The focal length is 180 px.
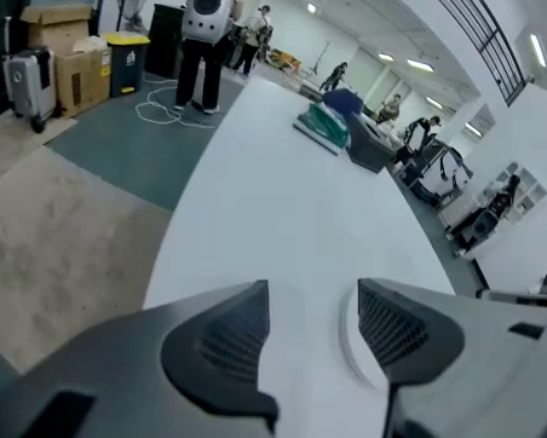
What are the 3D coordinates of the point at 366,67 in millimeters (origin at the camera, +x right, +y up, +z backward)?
(2566, 4490, -3800)

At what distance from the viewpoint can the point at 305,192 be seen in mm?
322

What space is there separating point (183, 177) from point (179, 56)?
176.4cm

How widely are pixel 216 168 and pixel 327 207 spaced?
200 millimetres

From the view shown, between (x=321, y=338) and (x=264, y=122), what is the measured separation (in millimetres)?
448

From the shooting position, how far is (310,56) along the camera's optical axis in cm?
423.8

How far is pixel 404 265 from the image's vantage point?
305 mm

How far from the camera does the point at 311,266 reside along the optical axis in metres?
0.234

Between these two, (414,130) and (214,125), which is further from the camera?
(414,130)

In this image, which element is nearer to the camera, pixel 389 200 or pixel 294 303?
pixel 294 303

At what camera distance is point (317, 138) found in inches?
18.06

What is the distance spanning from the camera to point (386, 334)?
2.46 inches

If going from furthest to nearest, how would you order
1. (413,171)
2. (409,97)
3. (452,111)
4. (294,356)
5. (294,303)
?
1. (409,97)
2. (452,111)
3. (413,171)
4. (294,303)
5. (294,356)

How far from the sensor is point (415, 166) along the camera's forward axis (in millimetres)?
2265

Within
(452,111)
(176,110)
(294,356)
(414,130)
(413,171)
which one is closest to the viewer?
(294,356)

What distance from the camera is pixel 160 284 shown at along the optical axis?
0.165 m

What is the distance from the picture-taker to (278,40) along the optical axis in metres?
4.098

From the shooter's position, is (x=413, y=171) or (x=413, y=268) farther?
(x=413, y=171)

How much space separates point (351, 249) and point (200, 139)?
5.084 feet

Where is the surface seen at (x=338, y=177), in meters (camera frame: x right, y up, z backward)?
(0.151, 0.098, -0.403)

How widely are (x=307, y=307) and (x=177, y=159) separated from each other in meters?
1.356

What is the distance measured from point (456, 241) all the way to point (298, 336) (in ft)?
12.213

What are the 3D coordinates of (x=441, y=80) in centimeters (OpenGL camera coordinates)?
(373.1, 314.5, -232.2)
